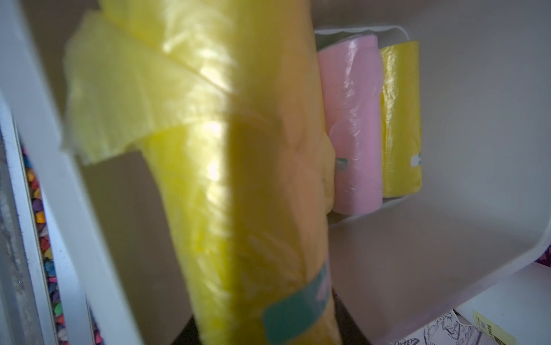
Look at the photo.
the point at <401, 144> distance from viewpoint	0.18 m
the point at <69, 314> camera range	0.19 m
nearer of the point at <404, 308> and the point at <59, 263>	the point at <404, 308>
Euclidean the point at <404, 308>–the point at <349, 170>	0.10 m
distance from the point at <401, 144> to the point at <475, 63>	0.09 m
the point at <484, 75> z-depth	0.17 m
